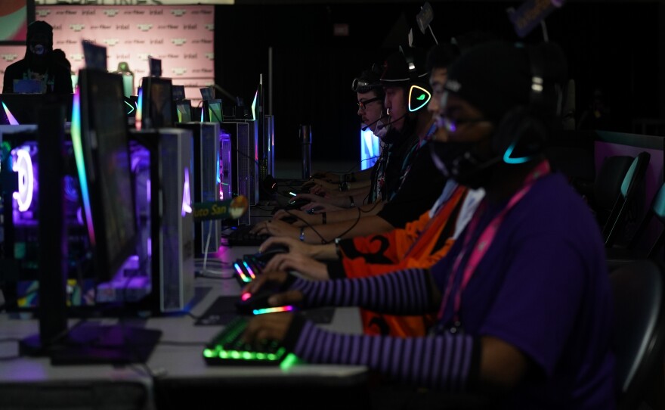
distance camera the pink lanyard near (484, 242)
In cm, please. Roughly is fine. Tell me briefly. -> Maybe 216 centimeters.
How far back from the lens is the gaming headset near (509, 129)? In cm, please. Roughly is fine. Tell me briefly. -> Depth: 210 centimeters.
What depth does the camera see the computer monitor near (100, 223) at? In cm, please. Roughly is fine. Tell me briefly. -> 214 centimeters or so.
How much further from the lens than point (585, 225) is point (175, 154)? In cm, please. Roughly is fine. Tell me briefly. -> Point (175, 154) is 49 centimeters farther back.
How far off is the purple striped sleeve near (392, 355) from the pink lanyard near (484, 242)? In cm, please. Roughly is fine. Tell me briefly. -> It comes to 27 centimeters.
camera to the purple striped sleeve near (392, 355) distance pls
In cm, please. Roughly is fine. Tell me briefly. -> The depth is 204 centimeters.
